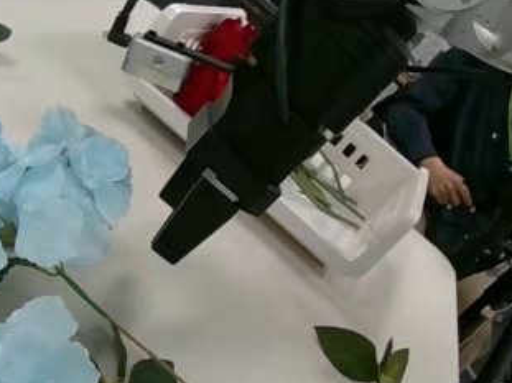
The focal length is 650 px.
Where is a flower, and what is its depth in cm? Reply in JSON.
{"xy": [69, 191], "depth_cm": 37.2}
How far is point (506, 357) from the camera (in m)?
1.189
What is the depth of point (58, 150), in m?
0.372
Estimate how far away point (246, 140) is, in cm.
41.6
